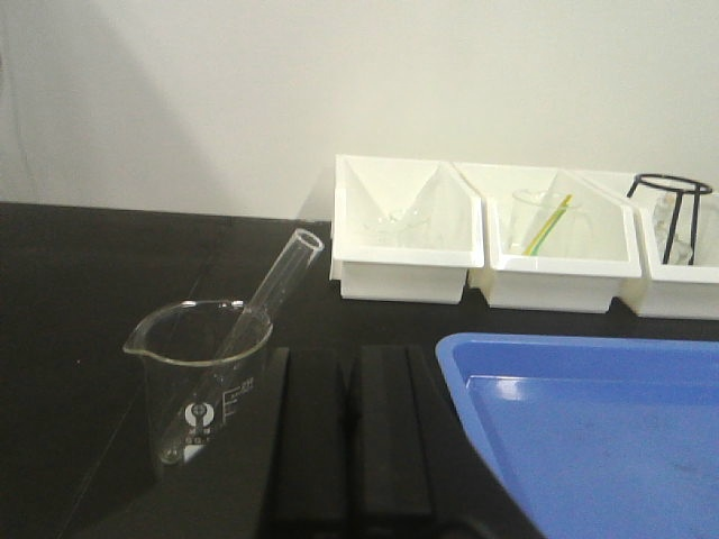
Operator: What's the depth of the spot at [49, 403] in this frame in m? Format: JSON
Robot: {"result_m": 0.408}
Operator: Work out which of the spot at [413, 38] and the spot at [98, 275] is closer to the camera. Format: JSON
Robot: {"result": "spot at [98, 275]"}
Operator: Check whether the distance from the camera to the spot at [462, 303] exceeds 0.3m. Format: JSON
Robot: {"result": true}
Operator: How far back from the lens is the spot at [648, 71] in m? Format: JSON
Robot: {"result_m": 0.774}
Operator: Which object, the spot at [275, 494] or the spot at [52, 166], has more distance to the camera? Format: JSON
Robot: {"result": "spot at [52, 166]"}
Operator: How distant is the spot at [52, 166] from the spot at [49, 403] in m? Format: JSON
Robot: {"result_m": 0.510}
